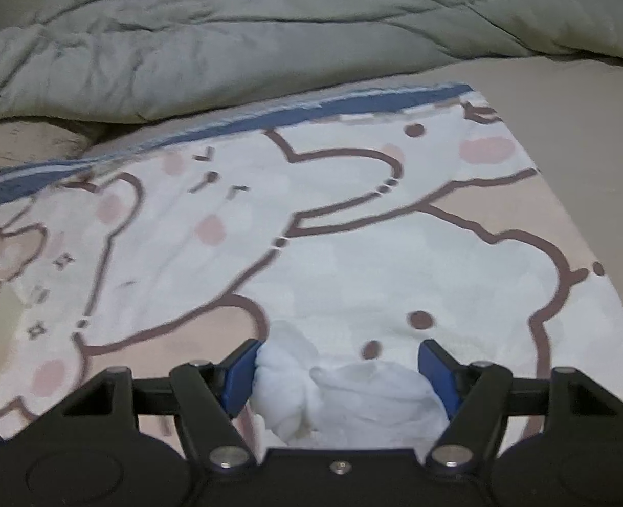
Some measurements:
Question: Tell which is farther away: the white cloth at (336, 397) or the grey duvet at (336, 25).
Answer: The grey duvet is the more distant one.

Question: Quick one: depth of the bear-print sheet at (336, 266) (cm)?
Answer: Close to 32.9 centimeters.

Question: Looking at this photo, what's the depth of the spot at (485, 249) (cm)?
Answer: Its depth is about 30.4 centimeters.

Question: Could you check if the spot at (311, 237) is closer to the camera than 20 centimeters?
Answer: no

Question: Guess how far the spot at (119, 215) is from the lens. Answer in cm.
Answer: Maybe 43.5 centimeters.

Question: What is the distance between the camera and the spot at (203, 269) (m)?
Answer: That's 0.358 meters.

